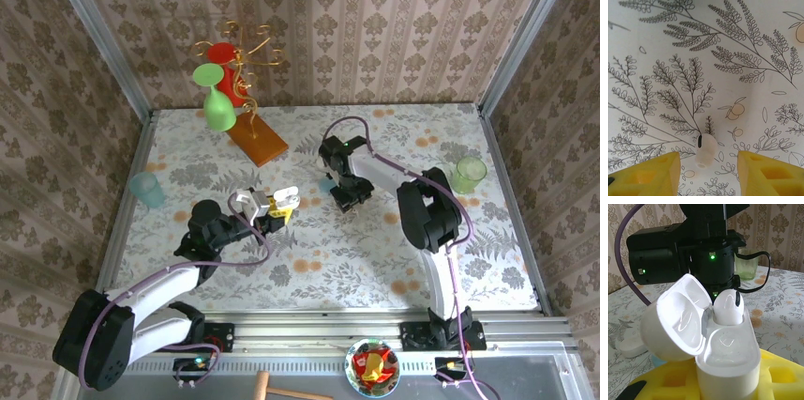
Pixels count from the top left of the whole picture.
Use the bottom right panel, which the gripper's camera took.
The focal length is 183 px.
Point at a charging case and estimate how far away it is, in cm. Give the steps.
Location: (728, 360)
Endpoints: (661, 295), (757, 385)
Apparent span = √((757 - 661)² + (385 - 295)²) = 132 px
Actual span ≈ 4.4 cm
Distance = focal length × actual span / apparent span = 183 × 4.4 / 132 = 6.1 cm
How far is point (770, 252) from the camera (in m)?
0.752
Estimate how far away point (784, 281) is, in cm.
61.0
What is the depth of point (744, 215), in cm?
72.8
